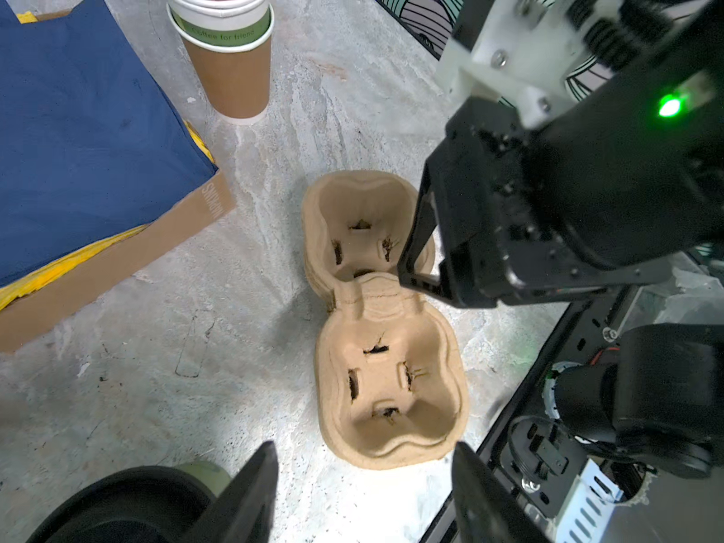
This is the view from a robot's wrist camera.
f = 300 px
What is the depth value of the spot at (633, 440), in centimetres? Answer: Approx. 19.9 cm
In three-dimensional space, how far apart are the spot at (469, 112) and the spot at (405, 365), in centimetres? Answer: Approx. 18.8 cm
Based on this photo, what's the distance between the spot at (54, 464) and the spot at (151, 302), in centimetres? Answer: Approx. 12.3 cm
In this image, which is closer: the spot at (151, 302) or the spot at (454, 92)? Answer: The spot at (454, 92)
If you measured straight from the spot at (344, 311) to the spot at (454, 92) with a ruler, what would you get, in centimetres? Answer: Approx. 14.4 cm
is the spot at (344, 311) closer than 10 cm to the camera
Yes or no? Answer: No
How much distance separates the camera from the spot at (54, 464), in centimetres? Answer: Approx. 22.0 cm
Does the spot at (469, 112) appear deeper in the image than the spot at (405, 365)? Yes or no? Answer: No
